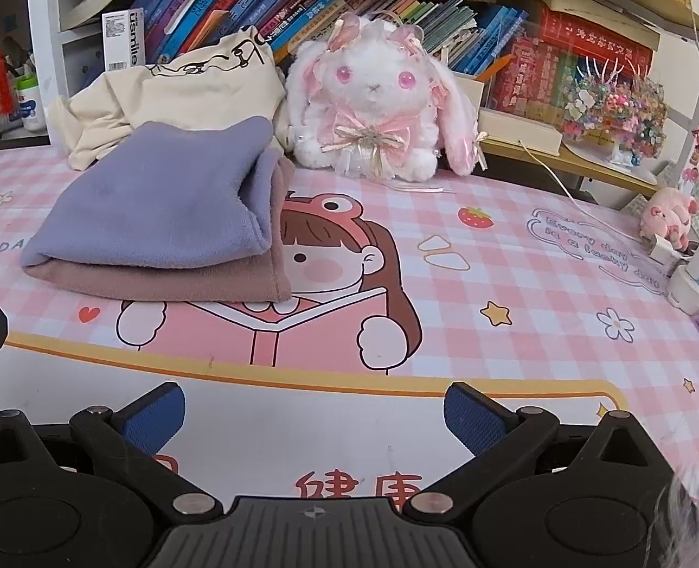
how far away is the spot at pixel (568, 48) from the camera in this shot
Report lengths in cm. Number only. 42.9
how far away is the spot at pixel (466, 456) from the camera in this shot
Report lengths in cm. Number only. 20.2
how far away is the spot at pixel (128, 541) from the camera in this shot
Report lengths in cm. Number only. 4.2
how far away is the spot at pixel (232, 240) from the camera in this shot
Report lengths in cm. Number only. 22.2
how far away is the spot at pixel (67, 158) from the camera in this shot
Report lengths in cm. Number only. 42.8
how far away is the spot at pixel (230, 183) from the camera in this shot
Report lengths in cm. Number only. 26.7
